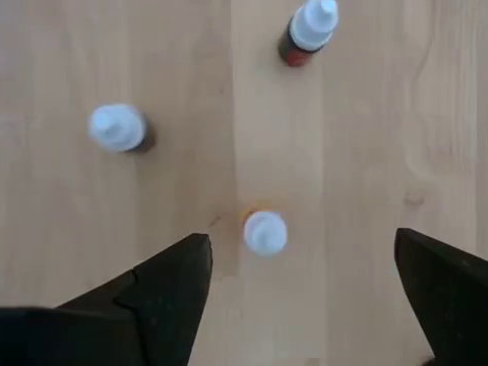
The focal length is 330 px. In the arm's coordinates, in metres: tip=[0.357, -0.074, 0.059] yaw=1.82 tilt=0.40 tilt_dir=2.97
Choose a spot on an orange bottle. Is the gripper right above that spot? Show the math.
Orange bottle: at (266, 233)
Going straight down, the gripper lands at: (289, 229)
Error right in the image ≈ -0.009 m
Error up in the image ≈ -0.001 m
Image right, in the arm's axes = (cos(yaw), sin(yaw)) = (cos(1.82), sin(1.82)) = (-0.247, 0.969)
Image up, in the arm's axes = (-sin(yaw), cos(yaw)) = (-0.969, -0.247)
Move = error right × image right + error up × image up = -0.009 × (-0.247, 0.969) + (-0.001) × (-0.969, -0.247) = (0.003, -0.008) m
Goal = tip + move = (0.357, -0.074) + (0.003, -0.008) = (0.360, -0.082) m
Length of the move = √(0.003² + (-0.008)²) = 0.009 m
Lined up (within 0.02 m)? 0.009 < 0.02, so yes
